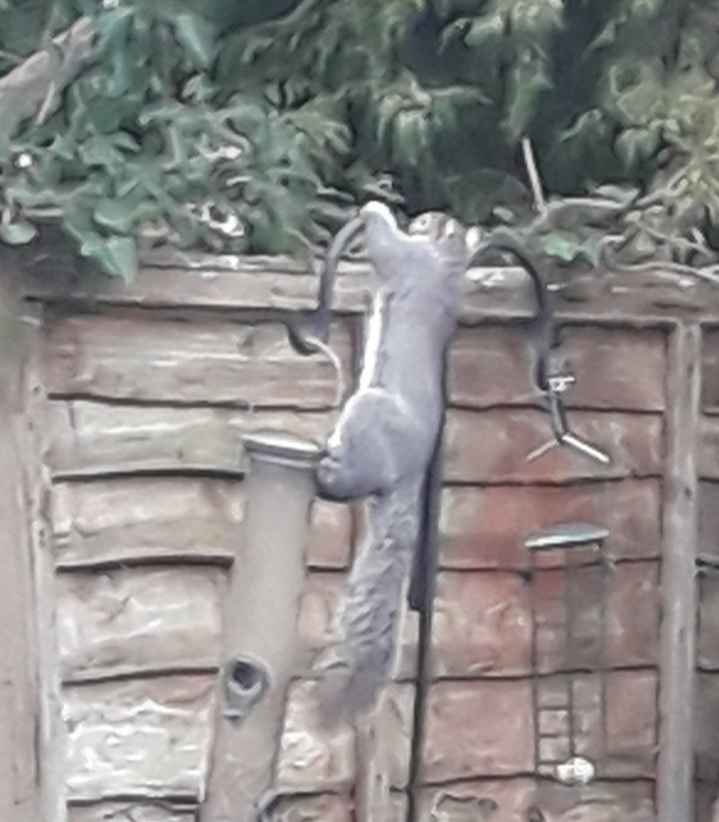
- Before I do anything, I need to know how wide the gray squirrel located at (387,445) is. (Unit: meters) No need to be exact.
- I'd say 0.09 meters.
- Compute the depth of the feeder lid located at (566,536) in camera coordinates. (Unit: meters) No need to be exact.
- 2.63 meters or so.
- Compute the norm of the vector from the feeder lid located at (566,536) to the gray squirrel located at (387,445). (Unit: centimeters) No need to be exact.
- Straight line: 32 centimeters.
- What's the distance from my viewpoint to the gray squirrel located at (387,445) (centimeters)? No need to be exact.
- Depth: 238 centimeters.
